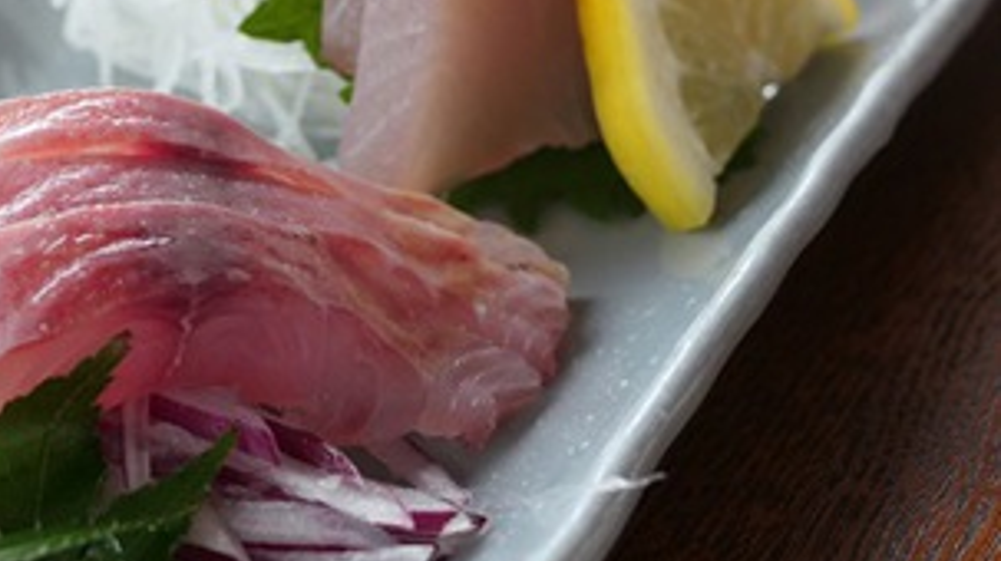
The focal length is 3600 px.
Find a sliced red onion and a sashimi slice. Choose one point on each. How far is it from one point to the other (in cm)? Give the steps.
Sliced red onion: at (302, 509), depth: about 36.1 cm
Sashimi slice: at (183, 275), depth: about 36.4 cm
Offset across the image: about 2.6 cm
Depth offset = 36.4 - 36.1 = 0.3 cm
Distance = sqrt(offset across the image^2 + depth offset^2) = sqrt(2.6^2 + 0.3^2) = 2.6 cm
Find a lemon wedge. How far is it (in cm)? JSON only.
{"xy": [695, 14], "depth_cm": 43.1}
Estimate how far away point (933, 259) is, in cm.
42.9
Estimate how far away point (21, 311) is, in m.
0.36
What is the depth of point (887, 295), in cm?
42.2
